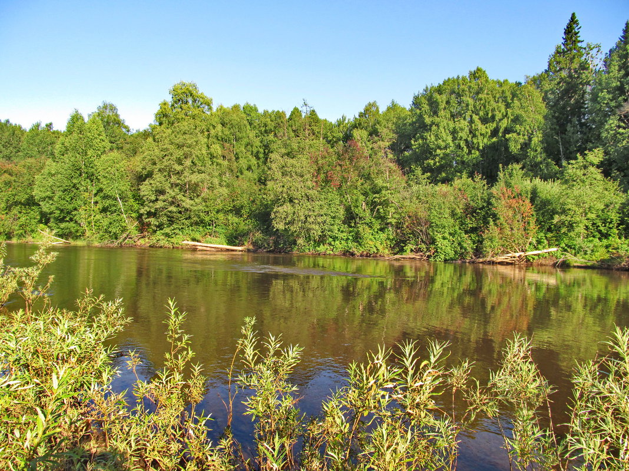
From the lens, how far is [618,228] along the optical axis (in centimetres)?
2672

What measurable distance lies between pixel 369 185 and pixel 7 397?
34.4m

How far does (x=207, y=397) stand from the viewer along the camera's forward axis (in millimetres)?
6566

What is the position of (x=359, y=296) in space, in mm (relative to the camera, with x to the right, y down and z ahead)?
(1692, 2300, 15500)

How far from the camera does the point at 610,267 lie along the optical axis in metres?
25.1

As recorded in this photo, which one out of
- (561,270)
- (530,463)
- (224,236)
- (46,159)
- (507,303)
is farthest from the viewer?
(46,159)

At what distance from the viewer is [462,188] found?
110ft

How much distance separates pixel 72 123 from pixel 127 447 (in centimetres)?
6679

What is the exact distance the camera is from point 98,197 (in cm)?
4172

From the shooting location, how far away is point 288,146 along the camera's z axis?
4006 cm

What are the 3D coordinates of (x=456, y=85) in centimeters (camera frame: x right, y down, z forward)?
(1644, -1743, 4791)

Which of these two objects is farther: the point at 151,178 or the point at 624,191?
the point at 151,178

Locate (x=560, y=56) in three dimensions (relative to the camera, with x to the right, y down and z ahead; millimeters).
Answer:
(28030, -20428, 46938)

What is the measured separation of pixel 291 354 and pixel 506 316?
10448 mm

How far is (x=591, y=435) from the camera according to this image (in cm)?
379

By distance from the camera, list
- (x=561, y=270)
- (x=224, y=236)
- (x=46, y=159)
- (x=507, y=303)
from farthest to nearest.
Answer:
(x=46, y=159), (x=224, y=236), (x=561, y=270), (x=507, y=303)

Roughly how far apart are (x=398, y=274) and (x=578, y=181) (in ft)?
51.0

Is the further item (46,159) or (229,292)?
(46,159)

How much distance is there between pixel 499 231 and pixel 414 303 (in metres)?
15.9

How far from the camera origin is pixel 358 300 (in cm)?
1470

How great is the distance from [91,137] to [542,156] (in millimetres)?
43571

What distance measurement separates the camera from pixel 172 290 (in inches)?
612

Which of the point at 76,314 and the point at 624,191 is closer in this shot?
the point at 76,314
